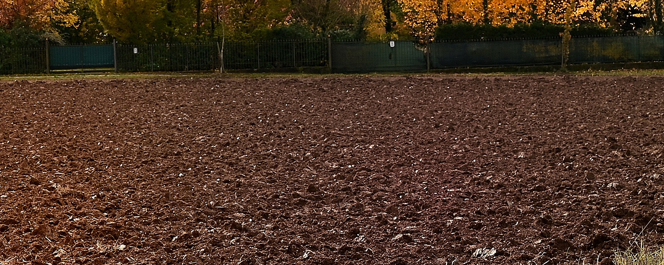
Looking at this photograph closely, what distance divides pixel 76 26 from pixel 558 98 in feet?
99.9

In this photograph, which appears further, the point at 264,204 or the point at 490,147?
the point at 490,147

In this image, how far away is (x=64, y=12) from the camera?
54106mm

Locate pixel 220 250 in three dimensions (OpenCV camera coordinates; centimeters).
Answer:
(-112, 118, 1084)

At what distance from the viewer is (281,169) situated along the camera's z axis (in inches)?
663

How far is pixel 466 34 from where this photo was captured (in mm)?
51483

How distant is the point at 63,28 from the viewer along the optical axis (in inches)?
2133

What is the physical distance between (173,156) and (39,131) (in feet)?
19.2

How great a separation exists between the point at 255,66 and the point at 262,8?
9.94 ft

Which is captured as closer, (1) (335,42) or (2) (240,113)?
(2) (240,113)

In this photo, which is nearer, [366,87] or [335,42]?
[366,87]

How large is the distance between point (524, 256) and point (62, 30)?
47017mm

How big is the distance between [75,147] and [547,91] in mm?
19003

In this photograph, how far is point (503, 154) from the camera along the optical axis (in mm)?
18145

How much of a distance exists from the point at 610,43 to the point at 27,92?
2747 cm

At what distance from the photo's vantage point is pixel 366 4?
61560 millimetres

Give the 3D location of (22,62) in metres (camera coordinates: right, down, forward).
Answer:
(-14.60, -3.29, 50.41)

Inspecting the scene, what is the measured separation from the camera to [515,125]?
77.4 ft

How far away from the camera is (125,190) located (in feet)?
48.5

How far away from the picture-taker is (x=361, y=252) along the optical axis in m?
10.6

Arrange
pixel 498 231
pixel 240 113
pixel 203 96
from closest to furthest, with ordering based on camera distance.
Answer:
pixel 498 231 < pixel 240 113 < pixel 203 96

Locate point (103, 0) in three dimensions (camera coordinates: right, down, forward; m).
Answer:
(-10.69, -6.19, 50.12)

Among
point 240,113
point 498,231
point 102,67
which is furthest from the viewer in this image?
point 102,67
